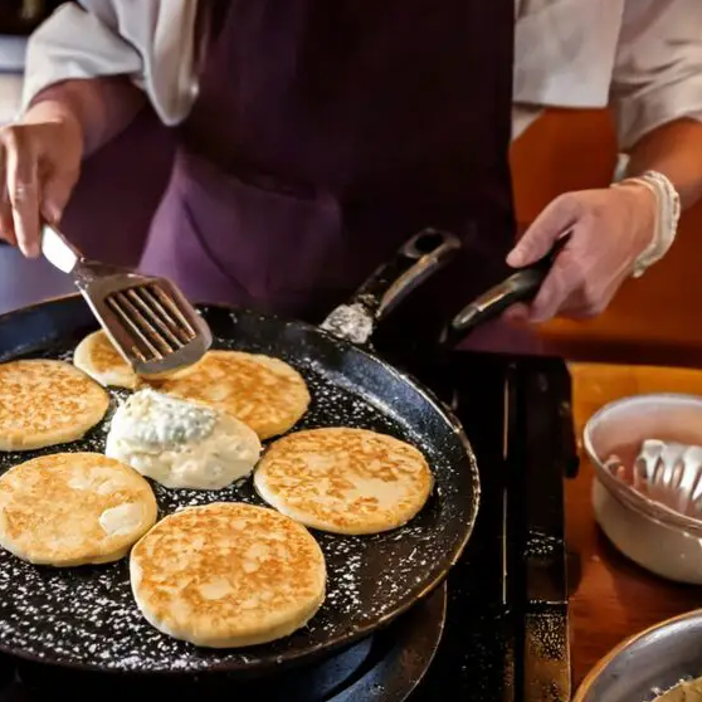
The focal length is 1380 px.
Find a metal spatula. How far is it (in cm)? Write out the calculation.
Pixel: (135, 308)
Edge pixels: (43, 238), (198, 359)
Size in the image = √((198 - 43)² + (359 - 238)²) = 197 px
Physical size ≈ 11.5 cm
Distance from the camera = focal length × physical size / size in the image = 1380 × 11.5 / 197 = 80.6 cm
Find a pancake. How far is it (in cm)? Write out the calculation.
Pixel: (227, 575)
Edge pixels: (132, 573), (322, 575)
Size in the image = √((322 - 132)² + (575 - 573)²) = 190 px
Physical size ≈ 9.6 cm
Distance from the camera = focal length × physical size / size in the image = 1380 × 9.6 / 190 = 69.7 cm
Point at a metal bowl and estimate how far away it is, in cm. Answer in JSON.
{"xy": [686, 532], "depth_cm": 77.6}
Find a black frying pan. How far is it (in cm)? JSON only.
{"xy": [93, 604], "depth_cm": 69.4}
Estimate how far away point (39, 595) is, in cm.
69.4
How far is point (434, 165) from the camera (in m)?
1.019
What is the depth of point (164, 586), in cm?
68.8
